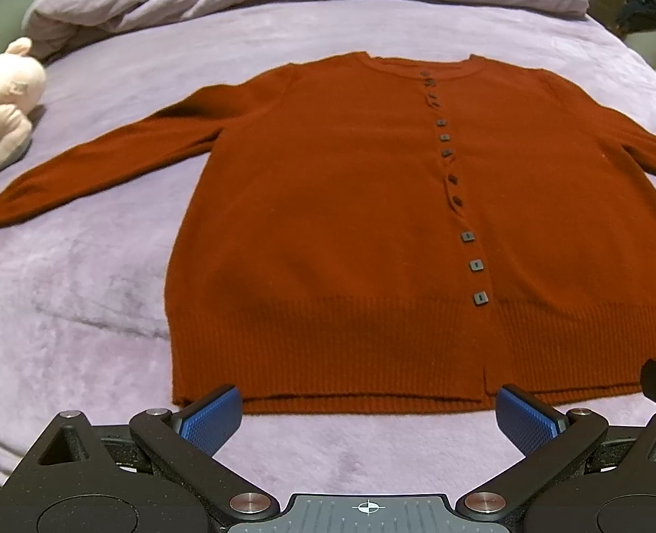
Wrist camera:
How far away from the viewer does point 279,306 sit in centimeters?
28.2 cm

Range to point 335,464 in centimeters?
22.4 cm

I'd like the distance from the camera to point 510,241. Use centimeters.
30.0 cm

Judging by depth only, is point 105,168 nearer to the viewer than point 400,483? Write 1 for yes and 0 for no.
0

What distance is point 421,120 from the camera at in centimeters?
42.1 cm

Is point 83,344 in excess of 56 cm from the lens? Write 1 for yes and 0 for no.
0

